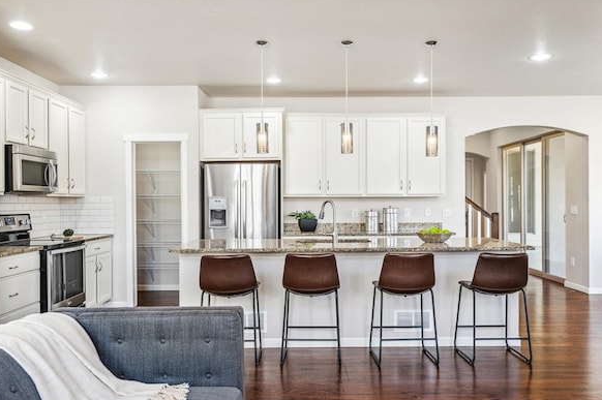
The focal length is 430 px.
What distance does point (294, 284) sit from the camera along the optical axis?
343 cm

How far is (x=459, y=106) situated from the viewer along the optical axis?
5.93 metres

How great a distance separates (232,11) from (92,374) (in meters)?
2.53

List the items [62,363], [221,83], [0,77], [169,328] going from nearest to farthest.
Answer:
[62,363], [169,328], [0,77], [221,83]

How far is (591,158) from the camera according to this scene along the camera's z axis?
5980 millimetres

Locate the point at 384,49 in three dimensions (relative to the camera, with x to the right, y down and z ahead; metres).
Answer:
(0.77, -1.40, 3.99)

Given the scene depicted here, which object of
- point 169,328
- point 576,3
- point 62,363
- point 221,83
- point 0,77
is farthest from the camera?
point 221,83

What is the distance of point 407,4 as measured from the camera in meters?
3.06

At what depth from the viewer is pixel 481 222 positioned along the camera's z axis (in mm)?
7718

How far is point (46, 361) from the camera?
1.72 m

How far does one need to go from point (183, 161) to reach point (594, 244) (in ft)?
18.6

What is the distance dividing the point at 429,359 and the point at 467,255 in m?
0.99

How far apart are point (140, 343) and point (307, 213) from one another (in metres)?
3.24

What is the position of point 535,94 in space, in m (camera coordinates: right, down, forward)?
(3.16, -1.42, 5.78)

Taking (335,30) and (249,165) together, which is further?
(249,165)

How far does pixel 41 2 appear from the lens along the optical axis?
3052 mm

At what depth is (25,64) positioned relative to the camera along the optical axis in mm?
4566

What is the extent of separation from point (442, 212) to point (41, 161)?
481 cm

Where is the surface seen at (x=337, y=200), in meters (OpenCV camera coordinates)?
(0.51, 0.00, 5.97)

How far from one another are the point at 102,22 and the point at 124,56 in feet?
2.78

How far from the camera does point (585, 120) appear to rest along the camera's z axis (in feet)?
19.5

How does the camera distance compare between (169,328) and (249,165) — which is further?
(249,165)

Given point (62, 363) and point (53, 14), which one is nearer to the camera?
point (62, 363)
